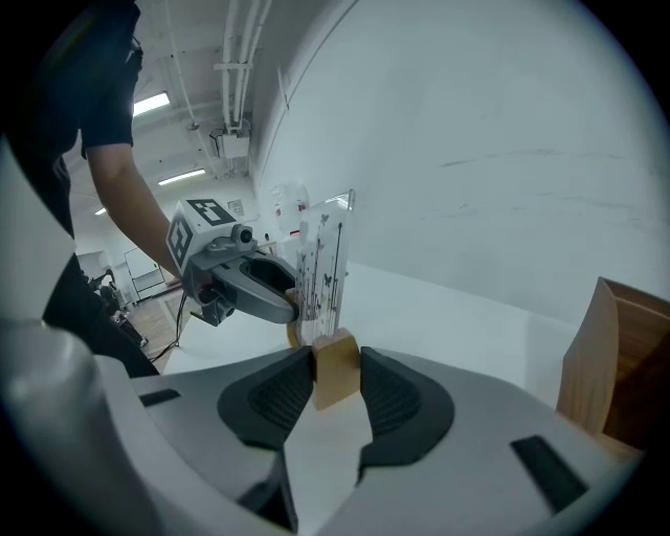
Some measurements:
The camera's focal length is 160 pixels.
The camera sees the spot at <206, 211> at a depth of 16.0 cm.
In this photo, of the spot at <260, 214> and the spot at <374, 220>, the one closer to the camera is the spot at <374, 220>.
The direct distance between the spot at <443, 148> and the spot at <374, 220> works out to 42.3 cm.
